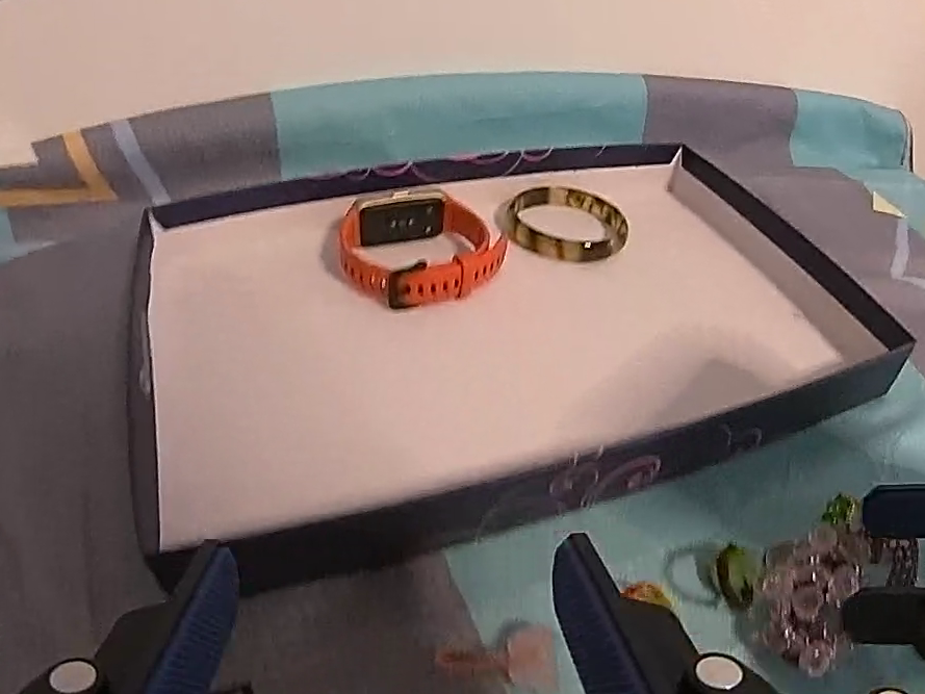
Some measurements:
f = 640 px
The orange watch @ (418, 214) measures 7.1 centimetres across.
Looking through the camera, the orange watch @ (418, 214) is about 28.7 centimetres away.
